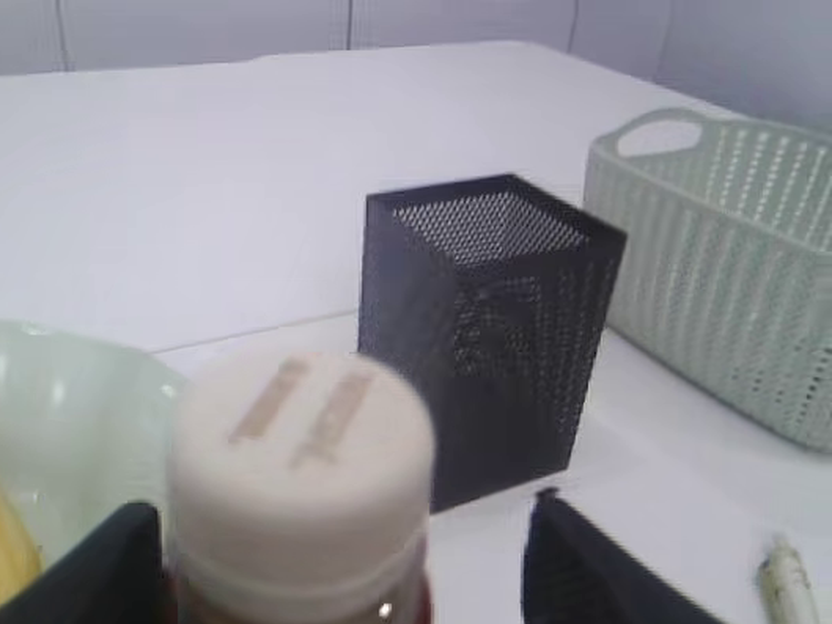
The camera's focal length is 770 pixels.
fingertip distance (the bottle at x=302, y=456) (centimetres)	4
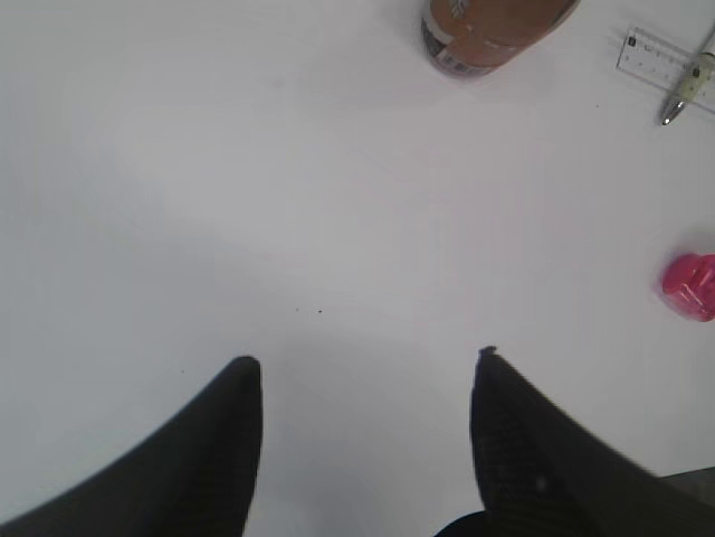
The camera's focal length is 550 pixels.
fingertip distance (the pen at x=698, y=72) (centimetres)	34
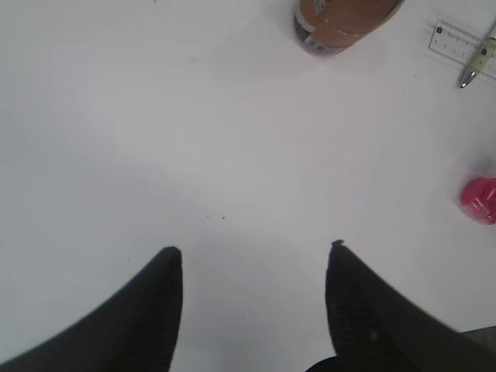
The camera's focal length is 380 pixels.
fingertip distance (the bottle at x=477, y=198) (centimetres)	30
